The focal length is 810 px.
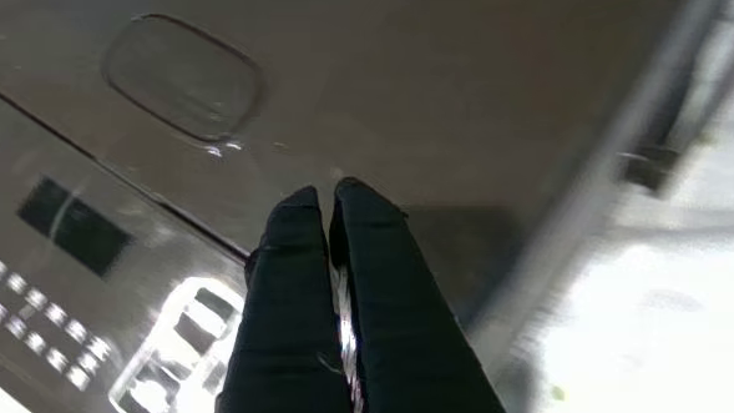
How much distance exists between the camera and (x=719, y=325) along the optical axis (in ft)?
1.34

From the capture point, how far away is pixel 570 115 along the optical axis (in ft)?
0.79

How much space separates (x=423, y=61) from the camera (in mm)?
252

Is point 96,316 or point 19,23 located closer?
point 96,316

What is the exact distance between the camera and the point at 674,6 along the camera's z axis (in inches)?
9.73

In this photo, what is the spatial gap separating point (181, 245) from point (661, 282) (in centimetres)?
26.3

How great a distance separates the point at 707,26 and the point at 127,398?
214mm

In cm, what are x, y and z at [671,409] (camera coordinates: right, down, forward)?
(14.1, 9.6, 39.5)

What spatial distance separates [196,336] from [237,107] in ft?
0.24

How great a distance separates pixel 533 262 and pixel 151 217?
119 millimetres

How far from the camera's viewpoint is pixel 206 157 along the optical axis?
0.838 feet

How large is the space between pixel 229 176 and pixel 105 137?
1.90 inches

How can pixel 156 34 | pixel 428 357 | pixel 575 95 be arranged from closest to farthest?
pixel 428 357 < pixel 575 95 < pixel 156 34

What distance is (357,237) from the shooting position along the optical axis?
12.0cm

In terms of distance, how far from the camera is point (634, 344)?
0.41m

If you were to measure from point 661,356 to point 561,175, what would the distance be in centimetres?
20.7

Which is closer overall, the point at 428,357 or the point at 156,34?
the point at 428,357

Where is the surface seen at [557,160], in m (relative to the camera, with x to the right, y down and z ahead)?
(0.052, -0.013, 0.236)

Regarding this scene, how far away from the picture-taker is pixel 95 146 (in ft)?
0.87

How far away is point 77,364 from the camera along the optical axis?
0.25 m

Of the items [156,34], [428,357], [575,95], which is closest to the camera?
[428,357]

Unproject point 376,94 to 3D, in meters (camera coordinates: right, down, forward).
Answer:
(0.002, -0.034, 0.251)

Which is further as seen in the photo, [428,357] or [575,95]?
[575,95]
